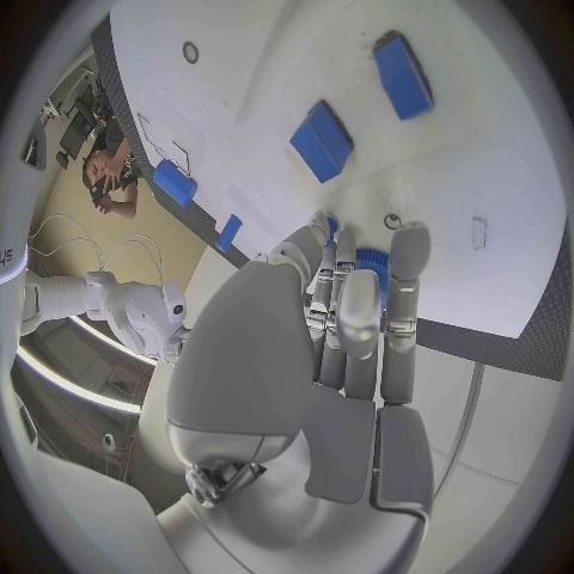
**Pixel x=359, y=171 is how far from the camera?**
~7 cm

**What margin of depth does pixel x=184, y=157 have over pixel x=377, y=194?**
~3 cm

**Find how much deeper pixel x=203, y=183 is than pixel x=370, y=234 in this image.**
~7 cm

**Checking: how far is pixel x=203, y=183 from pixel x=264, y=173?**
~12 cm

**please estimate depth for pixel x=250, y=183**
~13 cm

